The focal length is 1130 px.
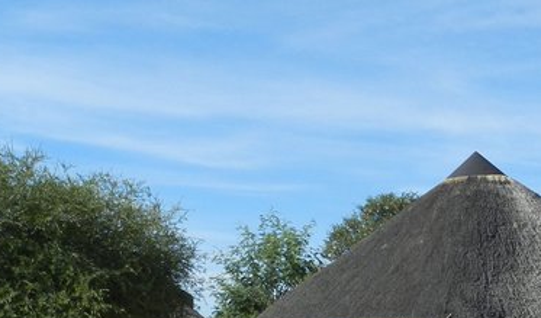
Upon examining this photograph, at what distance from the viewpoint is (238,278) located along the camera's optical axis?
4257 cm

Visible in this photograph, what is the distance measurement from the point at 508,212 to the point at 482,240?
121 centimetres

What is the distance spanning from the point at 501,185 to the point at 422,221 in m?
1.72

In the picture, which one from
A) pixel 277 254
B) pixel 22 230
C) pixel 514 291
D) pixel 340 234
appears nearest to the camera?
pixel 22 230

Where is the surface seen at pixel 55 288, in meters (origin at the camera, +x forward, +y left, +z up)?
(14.64, 2.76, -1.67)

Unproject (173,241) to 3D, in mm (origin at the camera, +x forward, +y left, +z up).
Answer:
(16479, 1410, -1206)

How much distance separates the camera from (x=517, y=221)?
1964cm

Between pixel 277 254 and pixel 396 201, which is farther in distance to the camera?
pixel 396 201

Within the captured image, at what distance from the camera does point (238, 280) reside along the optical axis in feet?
139

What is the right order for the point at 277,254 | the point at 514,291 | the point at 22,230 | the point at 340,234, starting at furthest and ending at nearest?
the point at 340,234 > the point at 277,254 > the point at 514,291 > the point at 22,230

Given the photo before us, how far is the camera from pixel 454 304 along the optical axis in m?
17.3

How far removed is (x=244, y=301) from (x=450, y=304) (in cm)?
2503

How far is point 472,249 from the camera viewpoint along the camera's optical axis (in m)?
18.6

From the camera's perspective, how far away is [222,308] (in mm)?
41862

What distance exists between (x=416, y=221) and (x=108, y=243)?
6.84m

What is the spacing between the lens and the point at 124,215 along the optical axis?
15.9m

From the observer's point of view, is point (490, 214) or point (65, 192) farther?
point (490, 214)

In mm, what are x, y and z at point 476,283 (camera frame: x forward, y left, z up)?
(17796, -3288, -1986)

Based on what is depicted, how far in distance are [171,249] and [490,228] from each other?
5954mm

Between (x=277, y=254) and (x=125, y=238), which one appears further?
(x=277, y=254)

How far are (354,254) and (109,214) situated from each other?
6.25m

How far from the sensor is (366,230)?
51.2 meters

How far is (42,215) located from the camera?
15.0 m
